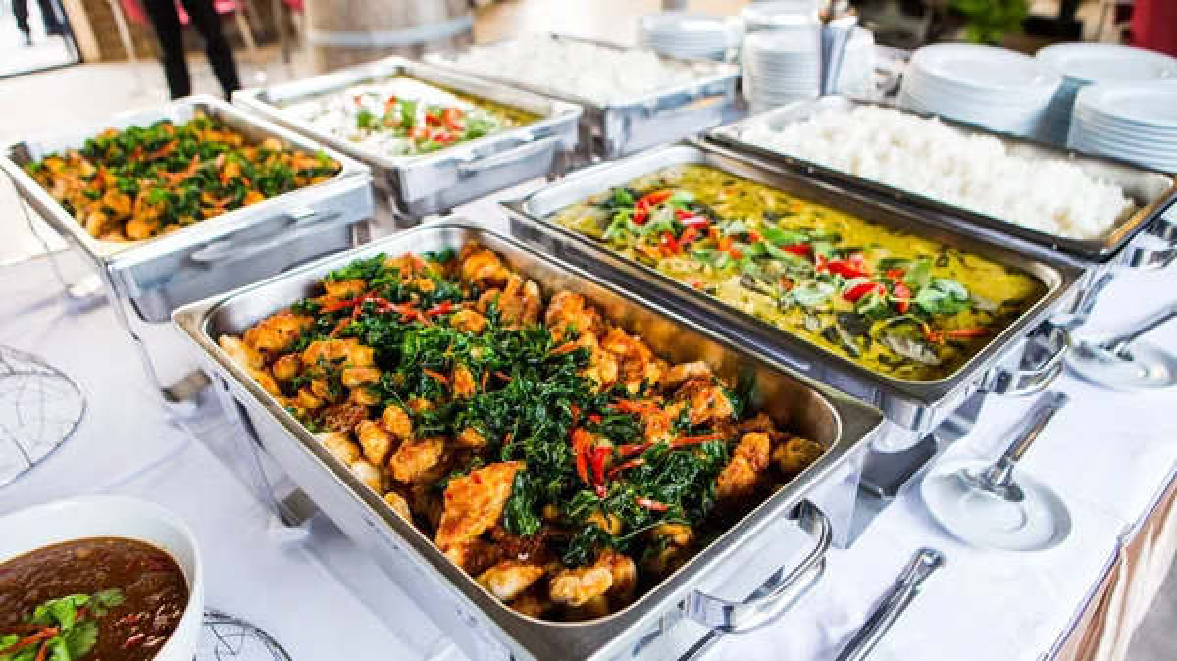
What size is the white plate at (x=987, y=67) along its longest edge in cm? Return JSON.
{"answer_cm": 22.3}
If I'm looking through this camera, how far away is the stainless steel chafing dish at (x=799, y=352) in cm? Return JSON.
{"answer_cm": 78.7}
